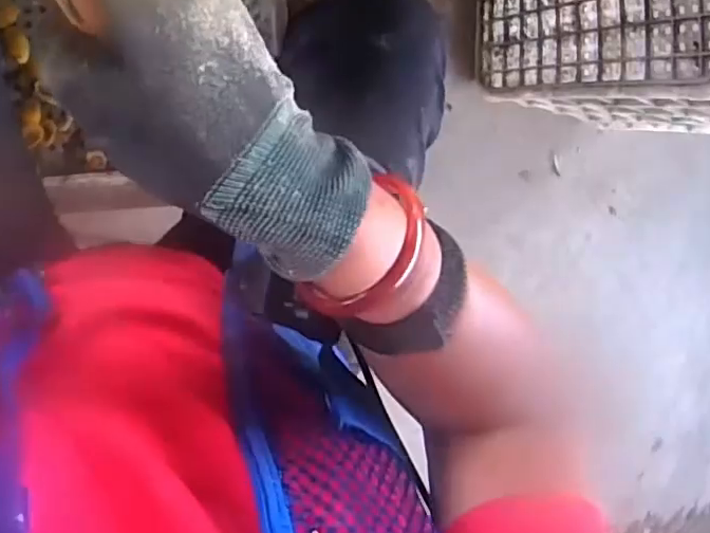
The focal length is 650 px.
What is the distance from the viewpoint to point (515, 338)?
3.770ft

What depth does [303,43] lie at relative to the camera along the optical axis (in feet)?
1.649

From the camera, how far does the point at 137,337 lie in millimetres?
359

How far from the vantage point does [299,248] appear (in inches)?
9.45

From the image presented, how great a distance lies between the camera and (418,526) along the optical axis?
0.889 feet

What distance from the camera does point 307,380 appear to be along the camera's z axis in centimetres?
36.2

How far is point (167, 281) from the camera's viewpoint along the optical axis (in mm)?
433

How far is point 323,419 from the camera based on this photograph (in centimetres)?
32.6

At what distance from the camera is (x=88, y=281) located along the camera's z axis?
40.9 centimetres
